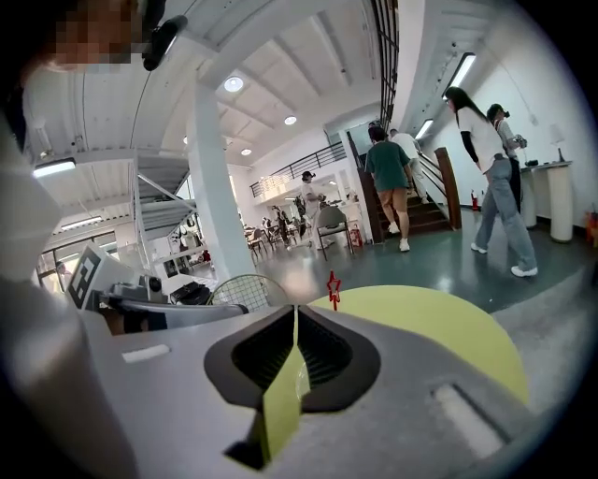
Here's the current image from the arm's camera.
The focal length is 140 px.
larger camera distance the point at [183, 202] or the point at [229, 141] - The point at [229, 141].
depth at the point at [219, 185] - 0.98 meters.
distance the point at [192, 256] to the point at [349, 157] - 6.82 meters.
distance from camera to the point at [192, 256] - 5.41 meters.
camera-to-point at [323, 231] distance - 2.22 meters.
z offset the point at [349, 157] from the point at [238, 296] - 1.14 meters.
